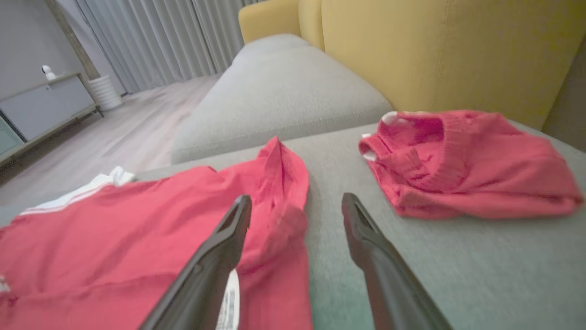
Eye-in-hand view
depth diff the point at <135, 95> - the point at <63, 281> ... 301.6 centimeters
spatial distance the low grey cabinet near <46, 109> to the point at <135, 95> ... 153.2 centimeters
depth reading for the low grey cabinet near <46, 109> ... 182.3 centimeters
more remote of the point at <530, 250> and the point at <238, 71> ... The point at <238, 71>
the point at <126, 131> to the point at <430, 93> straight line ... 219.5 centimeters
